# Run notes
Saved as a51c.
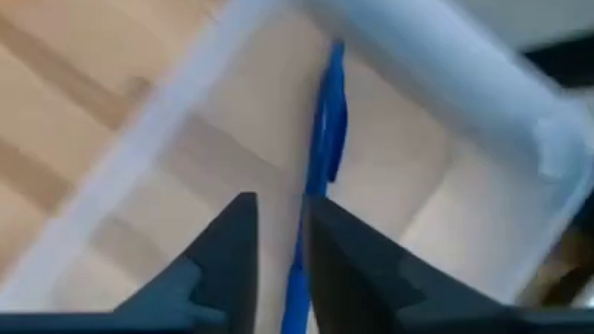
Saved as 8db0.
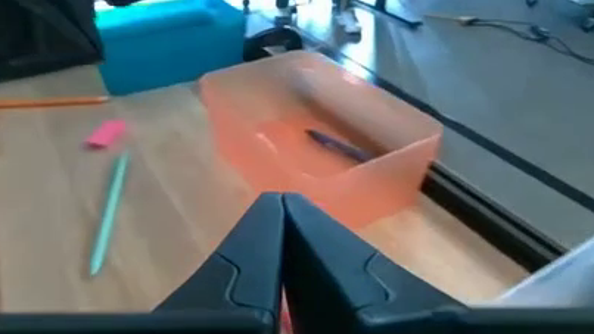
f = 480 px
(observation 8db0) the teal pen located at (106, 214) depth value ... 14.5 inches
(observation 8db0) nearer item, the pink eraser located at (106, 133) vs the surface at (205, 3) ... the pink eraser located at (106, 133)
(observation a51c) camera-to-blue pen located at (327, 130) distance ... 8.2 inches
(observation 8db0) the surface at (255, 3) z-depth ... 135.7 inches
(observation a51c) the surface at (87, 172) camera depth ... 7.7 inches
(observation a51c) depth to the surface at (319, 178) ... 8.2 inches
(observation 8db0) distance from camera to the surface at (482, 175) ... 74.3 inches
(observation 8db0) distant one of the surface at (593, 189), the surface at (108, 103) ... the surface at (593, 189)
